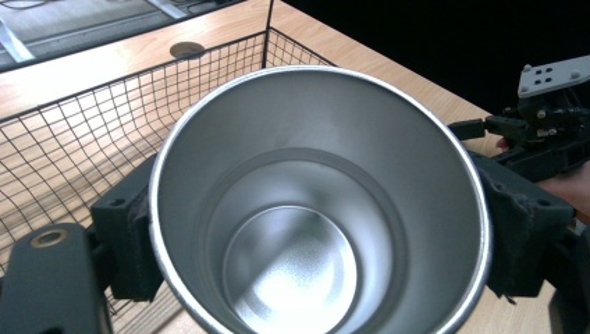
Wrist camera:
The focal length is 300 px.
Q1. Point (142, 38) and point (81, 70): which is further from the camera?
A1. Point (142, 38)

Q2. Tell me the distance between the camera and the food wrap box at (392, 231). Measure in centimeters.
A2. Food wrap box not found

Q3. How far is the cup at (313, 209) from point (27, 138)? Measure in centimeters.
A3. 33.9 centimetres

